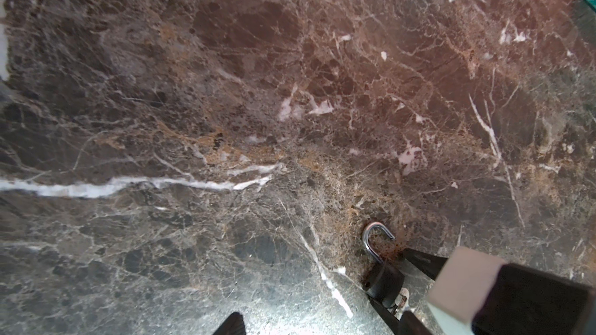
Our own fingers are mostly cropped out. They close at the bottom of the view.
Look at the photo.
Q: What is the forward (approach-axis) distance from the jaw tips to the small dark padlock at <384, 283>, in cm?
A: 7.9
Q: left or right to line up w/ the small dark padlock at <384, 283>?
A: right
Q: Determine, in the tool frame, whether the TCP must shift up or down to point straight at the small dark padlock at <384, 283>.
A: down
